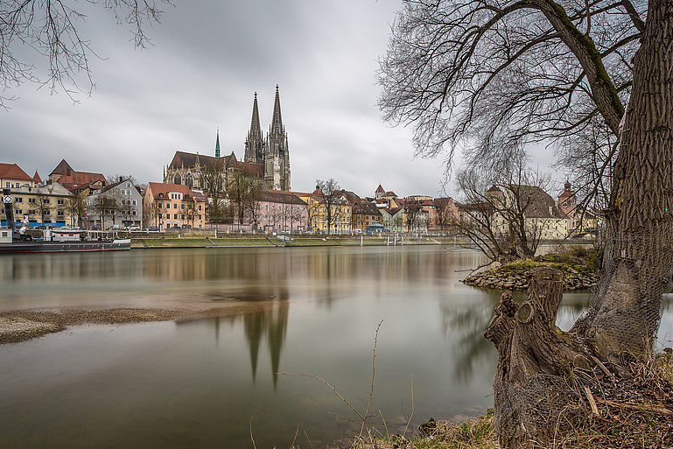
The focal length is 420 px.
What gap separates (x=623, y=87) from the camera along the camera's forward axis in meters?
6.73

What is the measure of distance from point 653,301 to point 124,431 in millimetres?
6224

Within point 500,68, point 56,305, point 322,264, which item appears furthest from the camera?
point 322,264

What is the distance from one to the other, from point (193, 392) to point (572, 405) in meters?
5.20

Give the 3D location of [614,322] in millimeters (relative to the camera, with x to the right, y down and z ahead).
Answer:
(2861, 1034, 4525)

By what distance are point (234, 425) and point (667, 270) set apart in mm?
5282

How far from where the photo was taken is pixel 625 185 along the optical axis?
473 centimetres

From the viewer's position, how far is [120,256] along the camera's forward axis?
41.7 meters

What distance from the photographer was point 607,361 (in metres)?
3.75

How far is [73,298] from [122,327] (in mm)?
6710

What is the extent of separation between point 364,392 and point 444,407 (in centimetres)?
125

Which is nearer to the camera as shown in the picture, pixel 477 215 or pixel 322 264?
pixel 477 215

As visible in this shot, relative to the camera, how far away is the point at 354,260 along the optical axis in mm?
41232

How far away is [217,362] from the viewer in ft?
25.6

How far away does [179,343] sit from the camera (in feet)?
29.8

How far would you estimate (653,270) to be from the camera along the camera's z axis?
459 cm

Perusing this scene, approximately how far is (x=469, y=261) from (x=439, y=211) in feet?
28.0

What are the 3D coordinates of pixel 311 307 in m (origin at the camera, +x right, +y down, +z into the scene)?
(-0.93, 2.96, 14.49)

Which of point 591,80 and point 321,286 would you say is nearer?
point 591,80

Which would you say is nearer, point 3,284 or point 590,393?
point 590,393

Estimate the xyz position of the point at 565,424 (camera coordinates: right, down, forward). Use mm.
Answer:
(1709, 1516, 3197)

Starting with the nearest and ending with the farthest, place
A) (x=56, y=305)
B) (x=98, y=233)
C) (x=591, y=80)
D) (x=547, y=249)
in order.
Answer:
(x=591, y=80)
(x=56, y=305)
(x=547, y=249)
(x=98, y=233)

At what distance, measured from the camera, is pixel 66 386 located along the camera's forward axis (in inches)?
245
